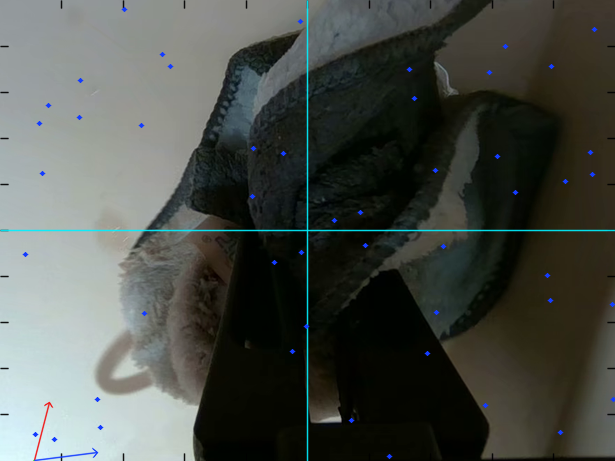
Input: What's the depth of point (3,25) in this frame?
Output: about 15.2 cm
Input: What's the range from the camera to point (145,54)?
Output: about 15.3 cm
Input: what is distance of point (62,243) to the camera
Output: about 16.4 cm
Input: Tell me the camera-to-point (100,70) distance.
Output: about 15.4 cm
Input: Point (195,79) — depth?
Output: about 15.4 cm
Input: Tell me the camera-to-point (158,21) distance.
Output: about 15.1 cm
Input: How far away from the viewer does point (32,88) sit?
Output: about 15.5 cm
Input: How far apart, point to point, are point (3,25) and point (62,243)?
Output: about 8.1 cm
